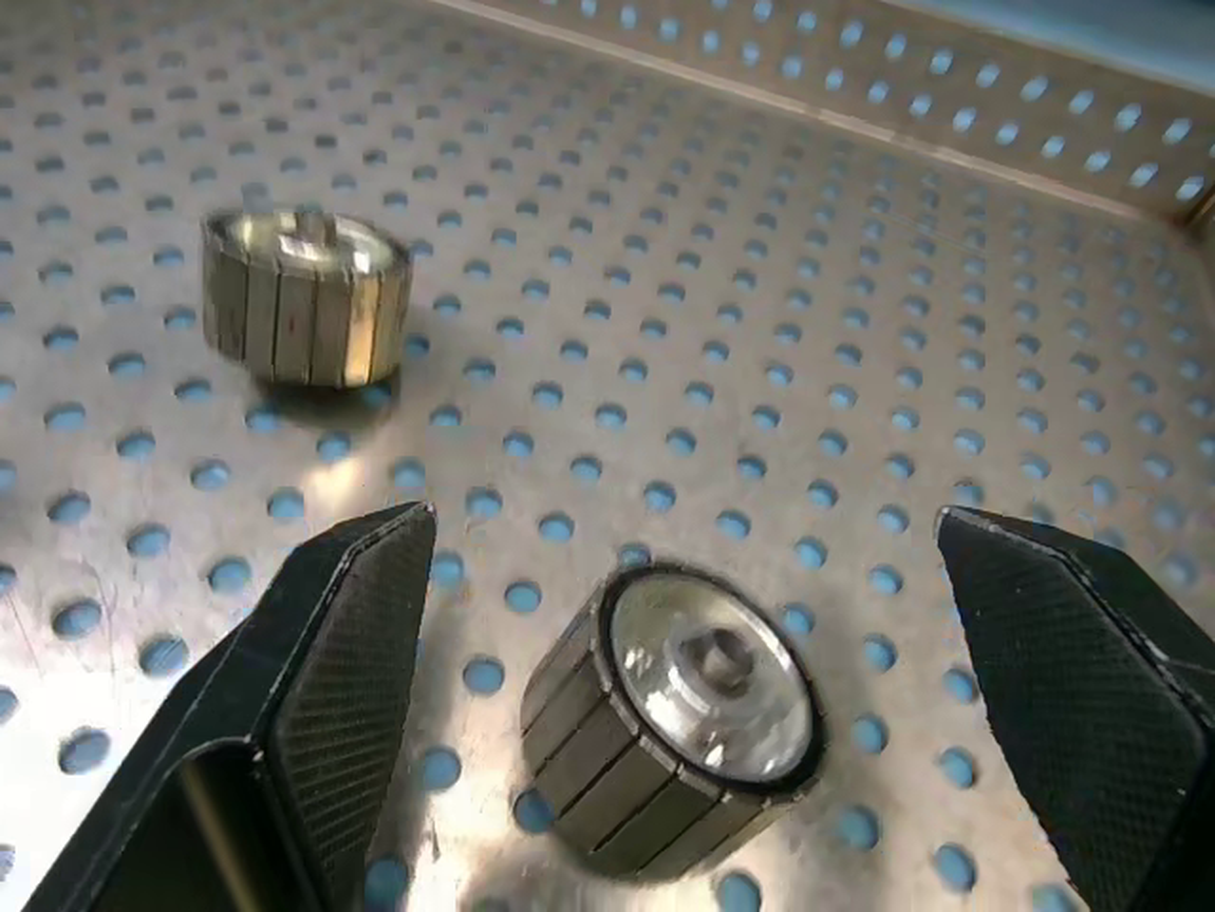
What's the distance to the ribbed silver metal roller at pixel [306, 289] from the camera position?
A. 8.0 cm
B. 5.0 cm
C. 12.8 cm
C
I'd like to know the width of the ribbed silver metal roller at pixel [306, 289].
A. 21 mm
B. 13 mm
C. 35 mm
C
